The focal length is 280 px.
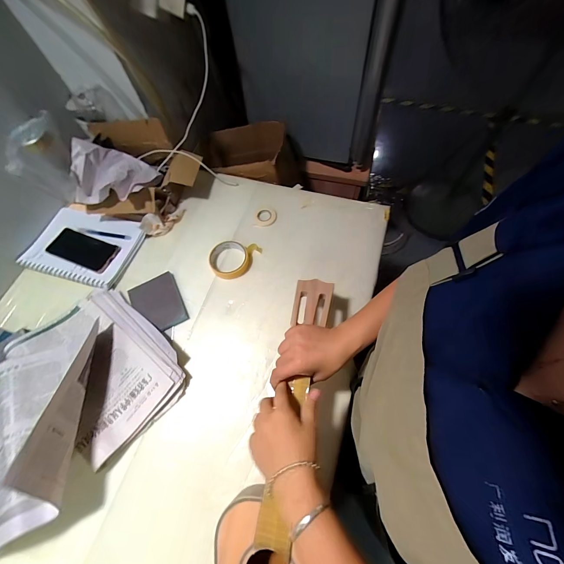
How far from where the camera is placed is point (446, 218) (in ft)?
4.800

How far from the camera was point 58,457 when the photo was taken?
399 mm

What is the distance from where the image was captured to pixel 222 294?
1.988 ft

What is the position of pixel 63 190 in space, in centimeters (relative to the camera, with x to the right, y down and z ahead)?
(-53.2, -22.2, 68.6)

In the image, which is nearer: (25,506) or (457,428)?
(457,428)

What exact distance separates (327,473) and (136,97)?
83.9cm

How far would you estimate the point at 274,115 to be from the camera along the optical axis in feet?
3.216

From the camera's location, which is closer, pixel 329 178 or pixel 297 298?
pixel 297 298

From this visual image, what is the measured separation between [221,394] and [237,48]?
78.6 cm

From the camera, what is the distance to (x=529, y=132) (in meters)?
1.308

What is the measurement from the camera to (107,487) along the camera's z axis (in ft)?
1.522

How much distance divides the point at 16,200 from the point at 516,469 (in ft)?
3.018

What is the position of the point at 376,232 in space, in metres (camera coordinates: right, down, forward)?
(0.212, -0.112, 0.634)

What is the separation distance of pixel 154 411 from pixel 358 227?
1.822ft

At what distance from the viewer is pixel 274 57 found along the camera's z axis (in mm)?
671

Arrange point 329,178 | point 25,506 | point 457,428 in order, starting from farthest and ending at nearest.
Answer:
point 329,178 → point 25,506 → point 457,428

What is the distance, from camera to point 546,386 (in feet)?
0.503

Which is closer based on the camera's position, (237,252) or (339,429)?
(339,429)

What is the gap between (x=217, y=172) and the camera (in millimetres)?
745

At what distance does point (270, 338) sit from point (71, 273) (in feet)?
1.527

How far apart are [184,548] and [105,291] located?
484 millimetres

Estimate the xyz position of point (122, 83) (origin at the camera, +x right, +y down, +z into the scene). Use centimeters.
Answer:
(-34.1, -42.6, 60.4)

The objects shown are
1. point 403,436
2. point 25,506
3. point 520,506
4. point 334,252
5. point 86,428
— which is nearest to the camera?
point 520,506
